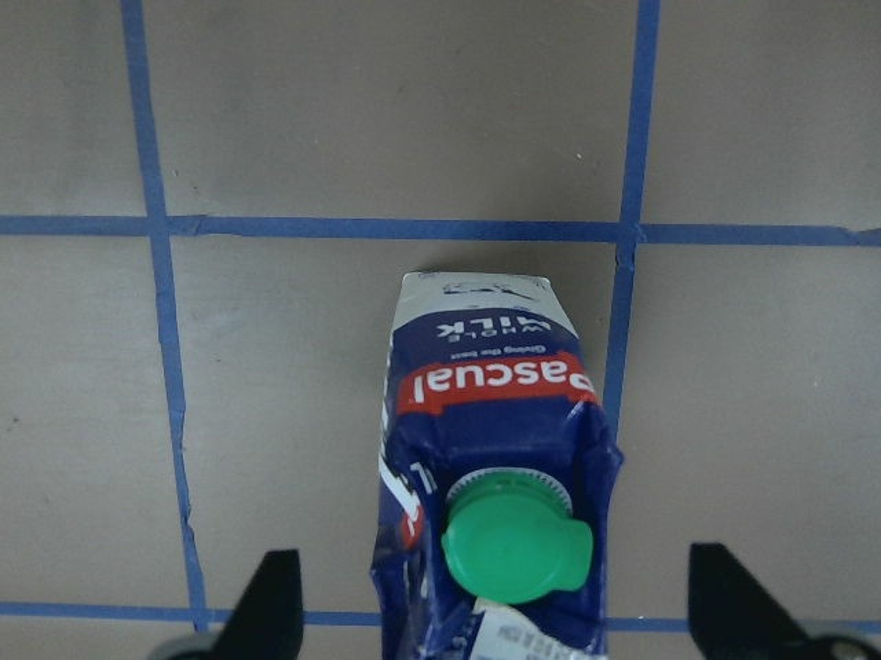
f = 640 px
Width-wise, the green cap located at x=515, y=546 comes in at 35 mm.
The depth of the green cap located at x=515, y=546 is 150 mm.
